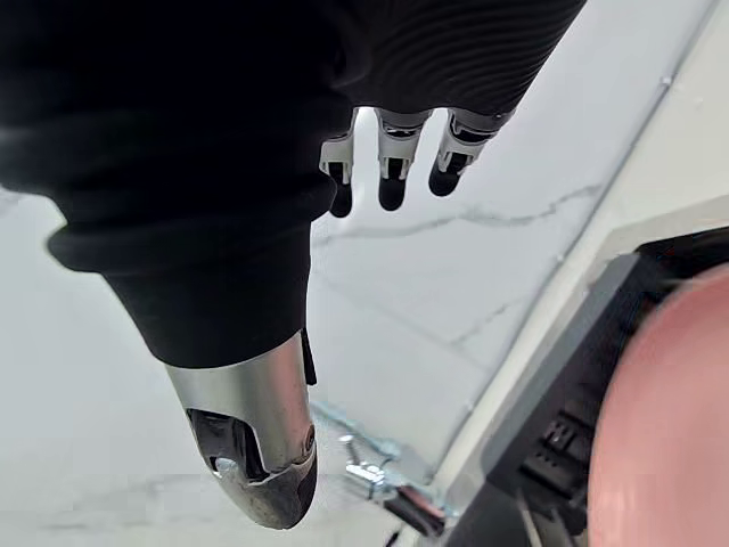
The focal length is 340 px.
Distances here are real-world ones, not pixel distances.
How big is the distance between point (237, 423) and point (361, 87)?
74mm

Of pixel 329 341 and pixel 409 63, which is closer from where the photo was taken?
pixel 409 63

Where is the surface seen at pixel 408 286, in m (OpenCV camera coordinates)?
(0.070, -0.001, 0.455)

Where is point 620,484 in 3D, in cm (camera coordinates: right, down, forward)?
(14.4, 10.8, 18.6)

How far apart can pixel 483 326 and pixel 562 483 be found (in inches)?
8.11

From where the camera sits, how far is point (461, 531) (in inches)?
11.09

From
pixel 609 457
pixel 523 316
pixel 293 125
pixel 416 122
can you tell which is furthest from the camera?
pixel 523 316

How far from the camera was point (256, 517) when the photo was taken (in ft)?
0.262

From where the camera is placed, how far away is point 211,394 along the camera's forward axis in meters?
0.062

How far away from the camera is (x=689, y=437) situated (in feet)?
0.556

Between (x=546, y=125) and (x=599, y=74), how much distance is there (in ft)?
0.260

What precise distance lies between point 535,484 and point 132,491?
54.0 centimetres

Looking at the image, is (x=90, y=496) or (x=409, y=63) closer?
(x=409, y=63)

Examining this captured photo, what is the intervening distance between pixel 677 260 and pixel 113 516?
0.737 m

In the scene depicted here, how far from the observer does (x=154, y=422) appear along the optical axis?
0.491 metres

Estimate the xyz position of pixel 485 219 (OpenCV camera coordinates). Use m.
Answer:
(0.164, -0.085, 0.433)

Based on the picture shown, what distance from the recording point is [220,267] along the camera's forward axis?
1.96 inches

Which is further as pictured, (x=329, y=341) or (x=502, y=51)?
(x=329, y=341)

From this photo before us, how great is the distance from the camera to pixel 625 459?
18.8 centimetres

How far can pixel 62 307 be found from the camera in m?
0.509

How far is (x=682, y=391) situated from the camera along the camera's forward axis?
175 mm

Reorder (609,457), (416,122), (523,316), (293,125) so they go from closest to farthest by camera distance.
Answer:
(293,125), (416,122), (609,457), (523,316)

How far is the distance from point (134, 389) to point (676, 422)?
58.0 centimetres
